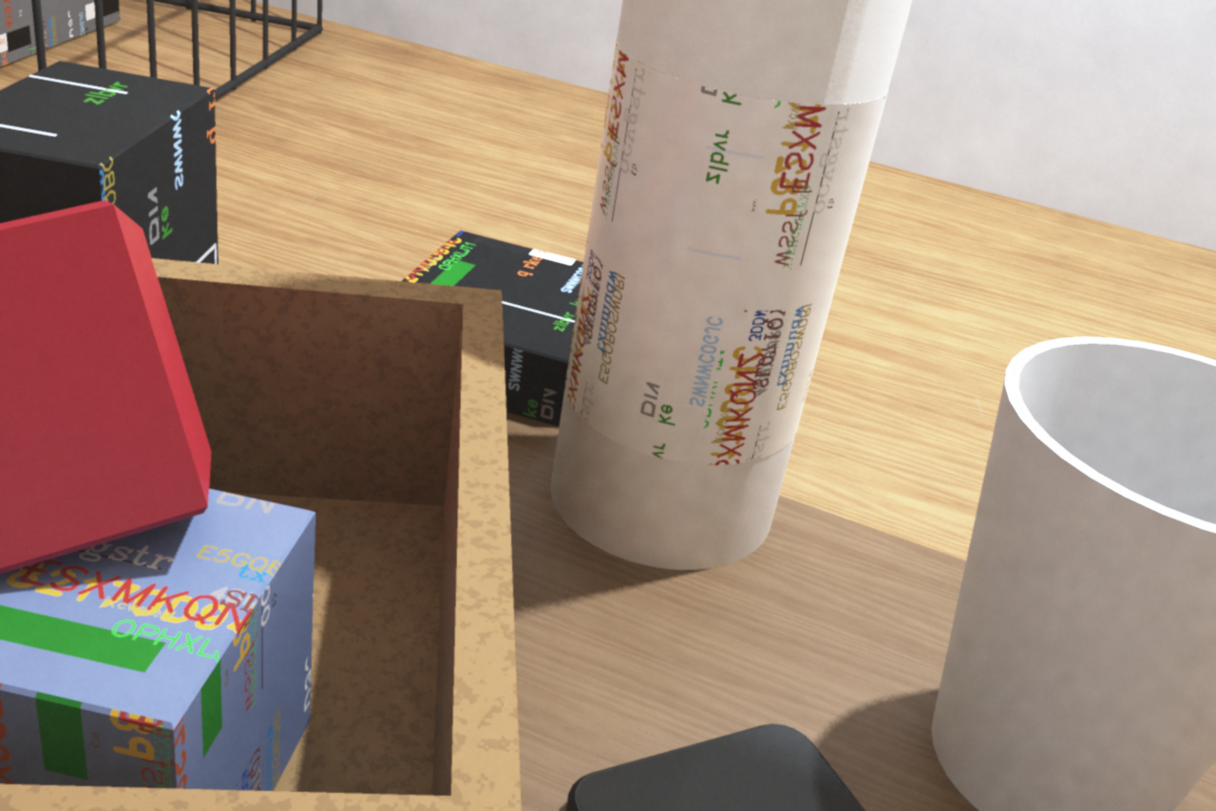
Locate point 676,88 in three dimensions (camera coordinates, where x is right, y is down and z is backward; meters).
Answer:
(0.018, -0.081, -0.305)

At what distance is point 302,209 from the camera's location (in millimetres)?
574

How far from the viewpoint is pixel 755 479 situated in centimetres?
36.7

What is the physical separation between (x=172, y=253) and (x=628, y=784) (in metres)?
0.261

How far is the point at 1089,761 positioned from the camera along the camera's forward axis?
28.0 centimetres

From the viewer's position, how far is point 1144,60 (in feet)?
2.260

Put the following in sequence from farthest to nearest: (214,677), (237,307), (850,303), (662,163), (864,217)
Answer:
(864,217)
(850,303)
(237,307)
(662,163)
(214,677)

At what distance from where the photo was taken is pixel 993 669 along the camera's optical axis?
0.947ft

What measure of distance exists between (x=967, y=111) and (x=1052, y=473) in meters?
0.534

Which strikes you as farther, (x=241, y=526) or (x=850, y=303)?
(x=850, y=303)

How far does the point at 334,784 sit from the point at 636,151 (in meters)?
0.177

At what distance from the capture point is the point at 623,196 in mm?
328

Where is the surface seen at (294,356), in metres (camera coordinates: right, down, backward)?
(-0.091, -0.014, -0.348)

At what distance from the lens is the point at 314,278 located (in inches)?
13.56

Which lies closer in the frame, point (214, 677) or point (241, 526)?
point (214, 677)

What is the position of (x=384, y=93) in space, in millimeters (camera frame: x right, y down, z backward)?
(-139, -194, -744)

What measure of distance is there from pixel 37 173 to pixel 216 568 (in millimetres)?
190

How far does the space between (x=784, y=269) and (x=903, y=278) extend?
0.997 feet

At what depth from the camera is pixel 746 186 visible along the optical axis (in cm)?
31.1

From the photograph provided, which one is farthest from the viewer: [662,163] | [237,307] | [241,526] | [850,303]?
[850,303]

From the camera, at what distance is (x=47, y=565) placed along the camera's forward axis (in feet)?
0.772

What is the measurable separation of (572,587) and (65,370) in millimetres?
174
